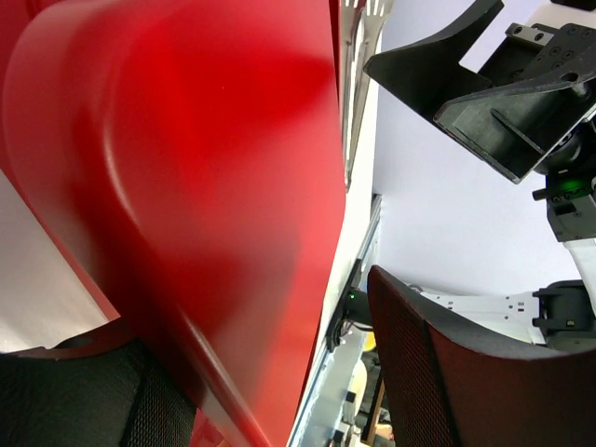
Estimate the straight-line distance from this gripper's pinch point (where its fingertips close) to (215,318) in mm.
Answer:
64

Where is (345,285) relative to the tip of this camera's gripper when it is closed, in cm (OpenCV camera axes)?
(9.6, 9.9, 57.1)

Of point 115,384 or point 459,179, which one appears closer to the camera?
point 115,384

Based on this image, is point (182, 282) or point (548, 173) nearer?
point (182, 282)

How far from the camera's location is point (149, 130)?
6.2cm

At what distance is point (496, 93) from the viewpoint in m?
0.211

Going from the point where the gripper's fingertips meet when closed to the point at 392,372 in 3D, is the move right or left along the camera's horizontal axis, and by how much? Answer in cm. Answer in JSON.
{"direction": "right", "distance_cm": 3.1}

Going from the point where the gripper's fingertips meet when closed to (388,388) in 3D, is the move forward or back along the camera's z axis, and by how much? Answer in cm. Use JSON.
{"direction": "back", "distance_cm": 3.8}

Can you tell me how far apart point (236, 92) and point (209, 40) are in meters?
0.015

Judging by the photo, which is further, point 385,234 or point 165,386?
point 385,234

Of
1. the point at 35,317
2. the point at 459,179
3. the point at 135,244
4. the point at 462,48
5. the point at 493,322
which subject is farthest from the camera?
the point at 459,179

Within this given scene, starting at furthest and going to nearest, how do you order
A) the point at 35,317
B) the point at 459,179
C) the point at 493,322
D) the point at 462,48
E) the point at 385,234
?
the point at 385,234 → the point at 459,179 → the point at 493,322 → the point at 462,48 → the point at 35,317

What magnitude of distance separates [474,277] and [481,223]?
0.186m

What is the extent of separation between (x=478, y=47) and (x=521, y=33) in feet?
1.336

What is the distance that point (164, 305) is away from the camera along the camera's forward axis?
71mm

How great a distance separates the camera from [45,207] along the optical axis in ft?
0.197

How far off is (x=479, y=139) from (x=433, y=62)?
100 mm

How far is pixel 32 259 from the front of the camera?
0.446 ft

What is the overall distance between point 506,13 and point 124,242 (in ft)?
2.362

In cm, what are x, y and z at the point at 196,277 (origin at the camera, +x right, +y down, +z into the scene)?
(-2.2, 1.1, 7.9)

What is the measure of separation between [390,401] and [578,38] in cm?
26.7

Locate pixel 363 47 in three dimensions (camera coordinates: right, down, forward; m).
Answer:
(0.079, -0.217, 0.444)

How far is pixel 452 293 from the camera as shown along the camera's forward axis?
103.4 centimetres

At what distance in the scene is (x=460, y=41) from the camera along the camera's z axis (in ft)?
0.951

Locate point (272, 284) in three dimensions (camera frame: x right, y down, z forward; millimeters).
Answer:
(-9, 20, 125)

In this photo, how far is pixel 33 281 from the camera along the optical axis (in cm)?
13.8

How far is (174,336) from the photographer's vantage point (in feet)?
0.254
